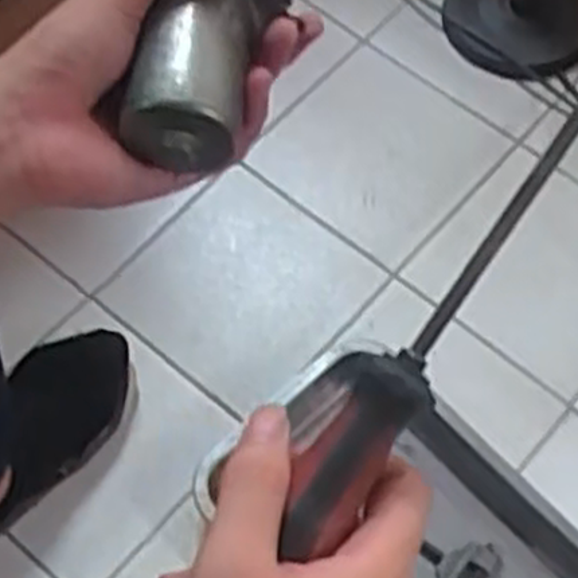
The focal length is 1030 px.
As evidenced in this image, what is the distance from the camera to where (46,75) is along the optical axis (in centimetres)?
40.4

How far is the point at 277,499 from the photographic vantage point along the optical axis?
32.6cm

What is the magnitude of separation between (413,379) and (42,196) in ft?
0.574

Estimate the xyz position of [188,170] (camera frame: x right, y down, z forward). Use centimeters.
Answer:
(-4.2, -5.0, 43.8)

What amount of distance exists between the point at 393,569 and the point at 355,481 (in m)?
0.030

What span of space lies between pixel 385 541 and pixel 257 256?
0.638 m

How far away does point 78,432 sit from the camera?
844 millimetres

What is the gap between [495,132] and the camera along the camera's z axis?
1.006m

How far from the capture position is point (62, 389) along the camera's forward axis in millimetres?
842

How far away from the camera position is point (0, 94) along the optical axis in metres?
0.404

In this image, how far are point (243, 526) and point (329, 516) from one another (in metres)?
0.028

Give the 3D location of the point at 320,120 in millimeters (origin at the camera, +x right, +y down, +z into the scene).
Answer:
(32, -165, 1024)

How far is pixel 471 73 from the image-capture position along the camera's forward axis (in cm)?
103.9

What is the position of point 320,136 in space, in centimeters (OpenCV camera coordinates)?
(3.2, -14.8, 101.7)

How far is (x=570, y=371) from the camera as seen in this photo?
0.907 metres

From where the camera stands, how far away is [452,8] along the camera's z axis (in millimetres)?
1059

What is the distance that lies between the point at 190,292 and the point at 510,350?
29.1 centimetres

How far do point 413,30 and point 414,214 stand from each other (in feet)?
0.676
